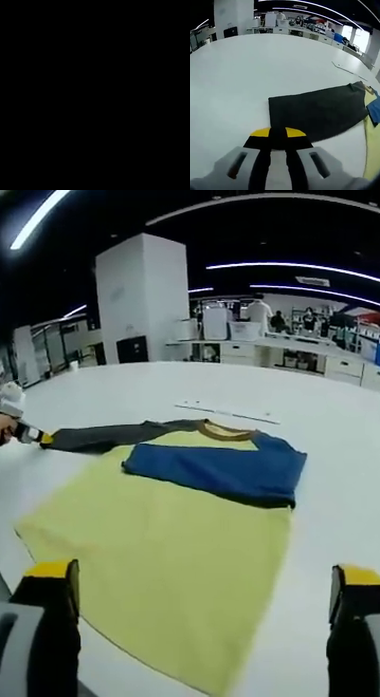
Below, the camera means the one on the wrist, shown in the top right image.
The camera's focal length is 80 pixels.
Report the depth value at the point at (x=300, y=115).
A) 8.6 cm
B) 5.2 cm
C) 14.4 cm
C) 14.4 cm
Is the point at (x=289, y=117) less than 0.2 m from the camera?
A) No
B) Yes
B) Yes
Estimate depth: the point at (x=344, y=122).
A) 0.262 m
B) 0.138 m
B) 0.138 m
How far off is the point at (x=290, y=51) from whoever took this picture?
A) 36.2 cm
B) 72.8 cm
A) 36.2 cm
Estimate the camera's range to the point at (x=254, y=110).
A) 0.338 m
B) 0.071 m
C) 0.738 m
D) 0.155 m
D) 0.155 m
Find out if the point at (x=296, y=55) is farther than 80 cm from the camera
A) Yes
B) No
B) No
